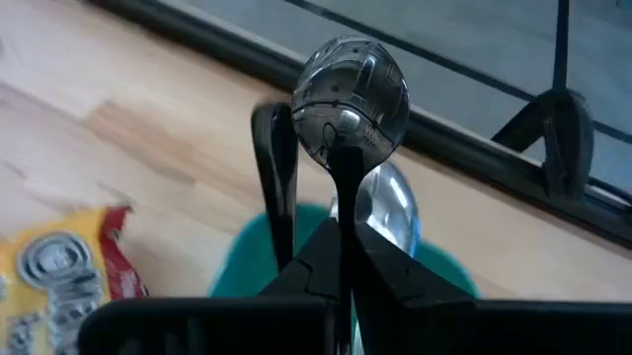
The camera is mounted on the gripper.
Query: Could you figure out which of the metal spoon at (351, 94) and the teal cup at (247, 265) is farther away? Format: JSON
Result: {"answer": "teal cup"}
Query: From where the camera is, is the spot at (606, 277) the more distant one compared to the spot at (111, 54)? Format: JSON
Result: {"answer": false}
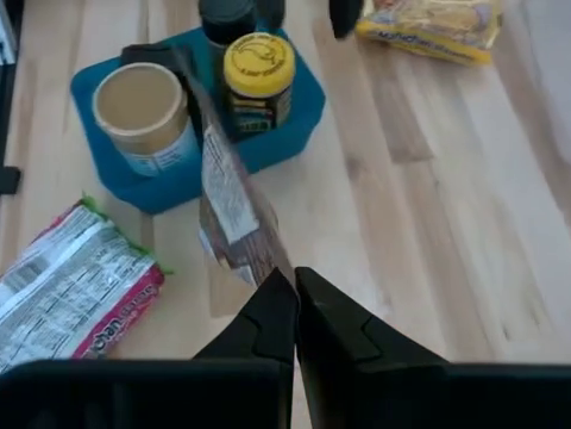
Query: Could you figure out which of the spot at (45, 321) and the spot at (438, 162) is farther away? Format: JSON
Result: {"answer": "spot at (438, 162)"}
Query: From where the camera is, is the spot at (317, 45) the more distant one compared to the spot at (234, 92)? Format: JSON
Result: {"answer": true}
